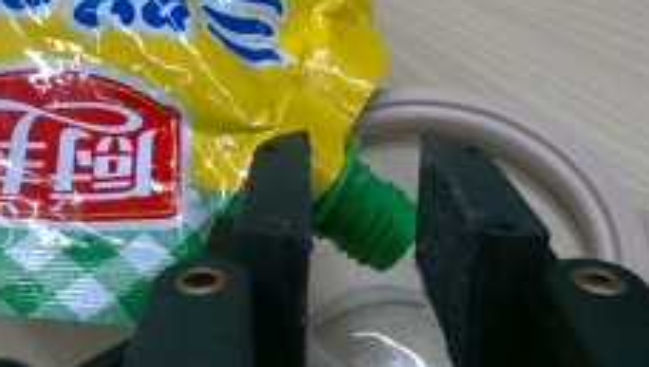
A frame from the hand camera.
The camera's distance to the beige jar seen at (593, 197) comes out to 12cm.
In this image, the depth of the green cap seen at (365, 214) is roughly 11cm.
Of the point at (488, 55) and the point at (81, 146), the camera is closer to the point at (81, 146).
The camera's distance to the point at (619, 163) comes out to 25cm.
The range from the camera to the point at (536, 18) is 31cm.
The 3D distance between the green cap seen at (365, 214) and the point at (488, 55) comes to 21cm.
